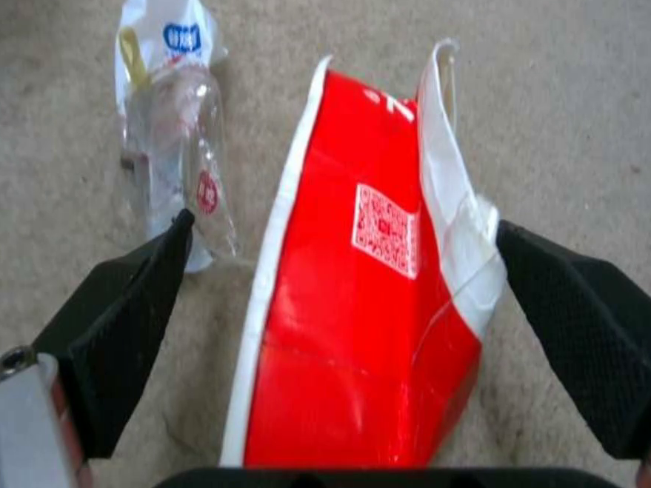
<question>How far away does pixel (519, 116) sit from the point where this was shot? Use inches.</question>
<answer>Maybe 9.8 in.</answer>
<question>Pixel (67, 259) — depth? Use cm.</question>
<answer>Pixel (67, 259) sits about 13.9 cm away.</answer>
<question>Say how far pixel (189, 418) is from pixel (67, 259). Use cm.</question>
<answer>approx 7.0 cm</answer>
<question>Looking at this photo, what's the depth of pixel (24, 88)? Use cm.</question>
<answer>About 16.7 cm.</answer>
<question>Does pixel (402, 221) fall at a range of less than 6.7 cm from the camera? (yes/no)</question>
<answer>No</answer>
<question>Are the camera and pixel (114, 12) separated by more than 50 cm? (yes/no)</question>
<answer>No</answer>
